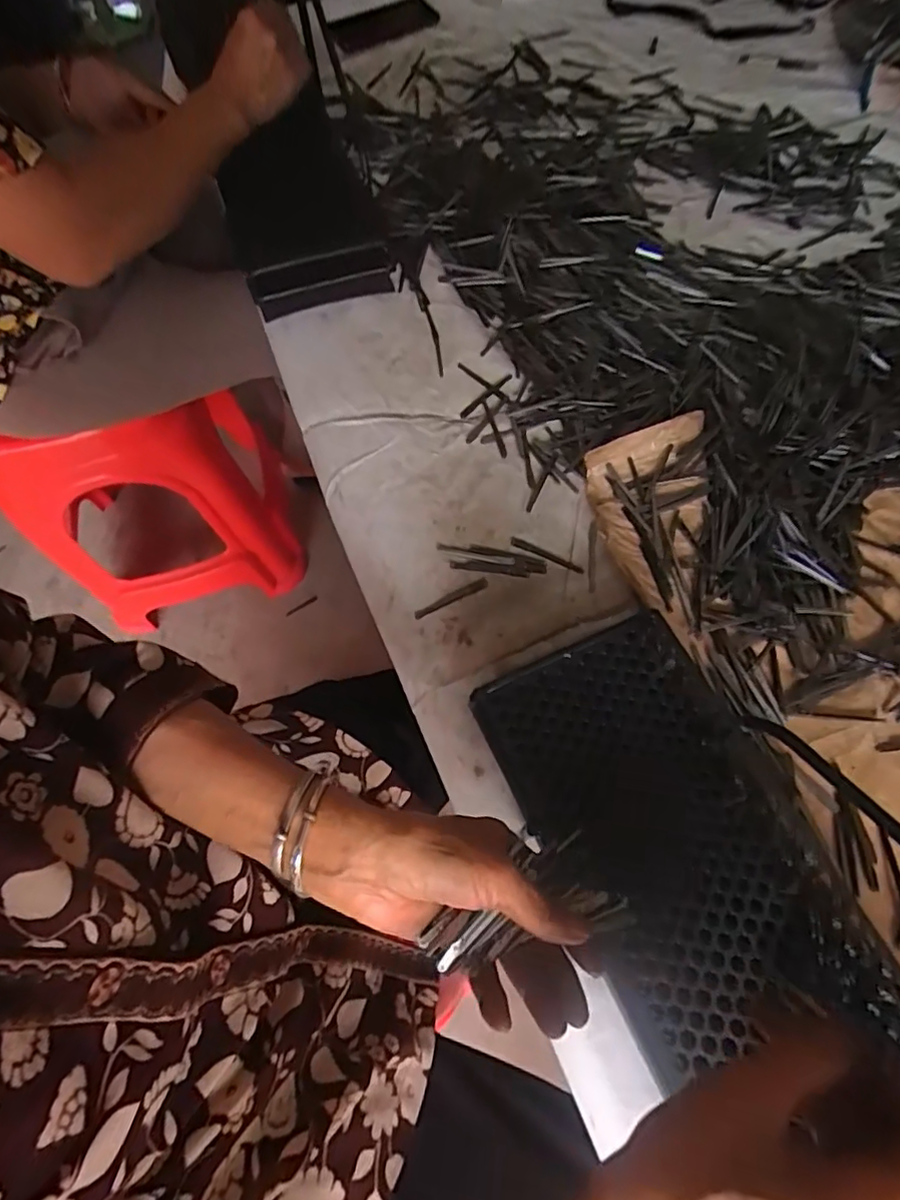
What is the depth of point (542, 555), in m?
0.502
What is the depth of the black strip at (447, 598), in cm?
48.6
